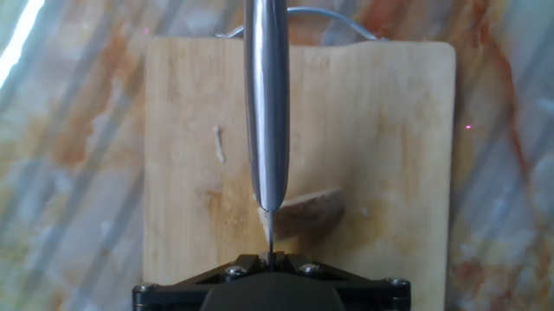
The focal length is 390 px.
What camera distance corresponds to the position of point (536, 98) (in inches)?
12.93

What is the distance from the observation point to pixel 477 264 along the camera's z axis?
0.335m

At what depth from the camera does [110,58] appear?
0.996 ft

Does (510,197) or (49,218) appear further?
(510,197)

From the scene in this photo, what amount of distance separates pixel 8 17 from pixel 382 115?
0.295 meters

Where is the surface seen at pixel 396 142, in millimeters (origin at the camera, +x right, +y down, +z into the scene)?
(91, -7, 304)

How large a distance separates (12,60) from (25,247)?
0.479 ft

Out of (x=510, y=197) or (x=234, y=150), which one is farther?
(x=510, y=197)

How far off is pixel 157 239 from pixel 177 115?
0.096 metres

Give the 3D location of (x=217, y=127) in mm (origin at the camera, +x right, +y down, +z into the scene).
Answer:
(-47, -19, 295)

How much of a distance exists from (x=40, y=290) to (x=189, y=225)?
0.133 metres

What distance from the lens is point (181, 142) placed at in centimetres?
29.4

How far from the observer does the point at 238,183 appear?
29.9 centimetres

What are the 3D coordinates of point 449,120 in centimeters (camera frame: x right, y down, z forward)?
(13.3, -2.5, 30.6)

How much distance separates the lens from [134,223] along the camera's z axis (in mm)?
313

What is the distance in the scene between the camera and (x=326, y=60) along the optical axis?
297mm

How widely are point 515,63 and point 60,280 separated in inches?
16.10

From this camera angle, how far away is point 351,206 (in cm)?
30.5

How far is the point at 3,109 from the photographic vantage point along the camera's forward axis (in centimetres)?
30.1

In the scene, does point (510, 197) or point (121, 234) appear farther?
point (510, 197)

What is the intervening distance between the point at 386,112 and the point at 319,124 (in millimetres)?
53
